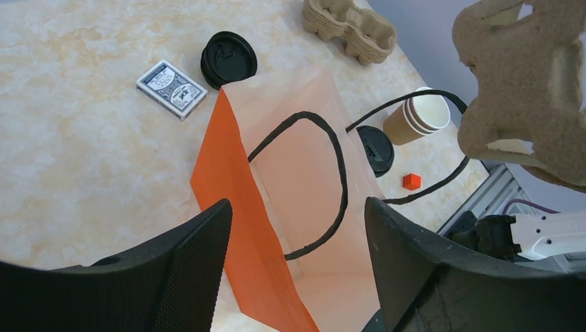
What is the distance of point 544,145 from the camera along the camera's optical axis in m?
0.090

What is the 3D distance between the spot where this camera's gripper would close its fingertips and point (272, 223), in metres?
0.352

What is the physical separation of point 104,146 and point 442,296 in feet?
1.592

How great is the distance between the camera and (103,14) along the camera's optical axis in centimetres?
49.8

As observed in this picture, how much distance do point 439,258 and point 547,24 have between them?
0.072 meters

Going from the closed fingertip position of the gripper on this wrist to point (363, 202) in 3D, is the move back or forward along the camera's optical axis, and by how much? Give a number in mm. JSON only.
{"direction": "forward", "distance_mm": 138}

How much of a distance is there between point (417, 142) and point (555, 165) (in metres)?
0.630

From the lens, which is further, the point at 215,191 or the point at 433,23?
the point at 433,23

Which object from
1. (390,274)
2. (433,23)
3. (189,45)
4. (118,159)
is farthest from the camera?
(433,23)

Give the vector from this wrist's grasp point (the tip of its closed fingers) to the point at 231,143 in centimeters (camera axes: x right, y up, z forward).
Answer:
(-5.3, 3.7, 9.0)

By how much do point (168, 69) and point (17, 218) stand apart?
290 millimetres

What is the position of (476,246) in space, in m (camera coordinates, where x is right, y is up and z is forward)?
(0.324, -0.146, 0.536)

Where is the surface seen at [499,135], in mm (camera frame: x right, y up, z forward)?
(76, 11, 111)

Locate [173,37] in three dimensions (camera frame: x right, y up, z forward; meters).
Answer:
(-0.225, 0.231, 0.533)

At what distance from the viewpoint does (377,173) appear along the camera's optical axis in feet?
1.621

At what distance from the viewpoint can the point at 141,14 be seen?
52.5cm

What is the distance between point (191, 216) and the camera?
0.447 meters

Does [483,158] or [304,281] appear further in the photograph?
[304,281]

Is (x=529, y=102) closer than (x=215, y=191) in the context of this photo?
Yes

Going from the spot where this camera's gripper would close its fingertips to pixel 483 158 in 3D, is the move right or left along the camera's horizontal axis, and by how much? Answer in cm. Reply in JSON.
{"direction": "right", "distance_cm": 7.6}

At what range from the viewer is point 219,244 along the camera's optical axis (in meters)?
0.123

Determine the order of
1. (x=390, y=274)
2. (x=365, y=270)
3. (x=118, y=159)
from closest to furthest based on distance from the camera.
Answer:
1. (x=390, y=274)
2. (x=365, y=270)
3. (x=118, y=159)

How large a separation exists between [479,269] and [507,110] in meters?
0.066

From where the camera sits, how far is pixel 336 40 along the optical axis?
69.2 centimetres

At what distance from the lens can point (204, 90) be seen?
0.504 meters

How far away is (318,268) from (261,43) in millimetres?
446

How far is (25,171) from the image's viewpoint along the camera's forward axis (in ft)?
1.271
